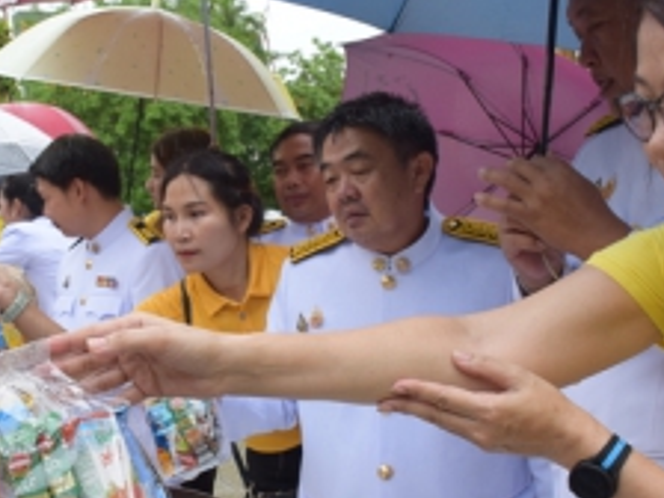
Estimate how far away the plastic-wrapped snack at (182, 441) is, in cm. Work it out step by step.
Edges: (130, 425), (221, 426)
Real span ≈ 16.8 cm
Span in the image = √((221 − 130)² + (426 − 425)²) = 91 px
Focal length ≈ 1030 px
Distance from the camera = focal length × real span / span in the image = 1030 × 16.8 / 91 = 190.2 cm
